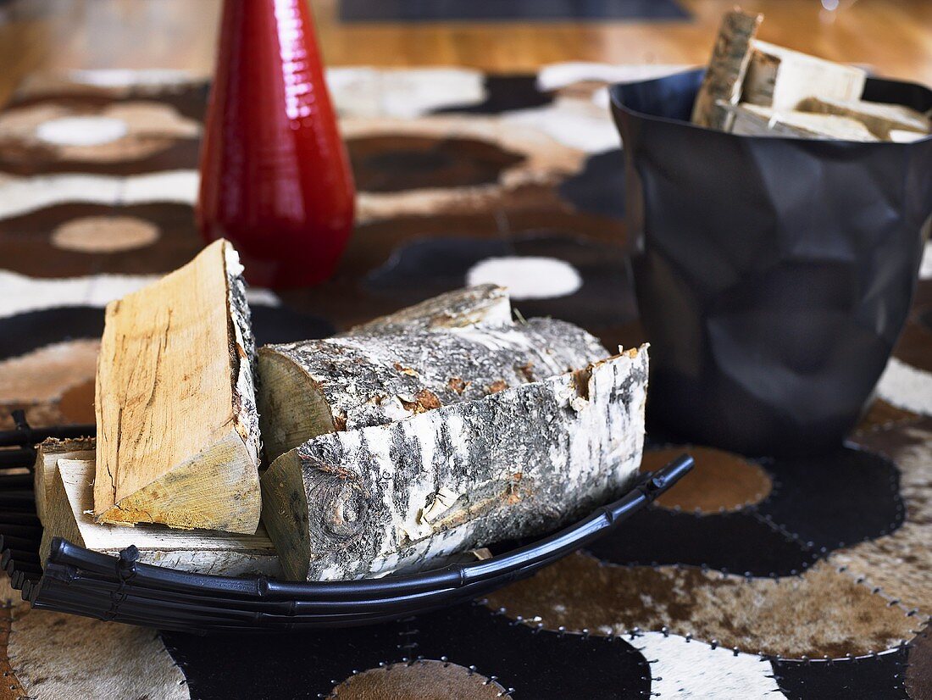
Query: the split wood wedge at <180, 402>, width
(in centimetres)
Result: ~11.5 centimetres
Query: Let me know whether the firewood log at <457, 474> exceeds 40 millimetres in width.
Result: yes
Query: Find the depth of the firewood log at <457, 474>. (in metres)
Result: ~1.098 metres
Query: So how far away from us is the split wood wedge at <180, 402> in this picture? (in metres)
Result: ~1.091 metres
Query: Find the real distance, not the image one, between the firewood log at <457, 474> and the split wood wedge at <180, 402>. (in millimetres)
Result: ~209 millimetres
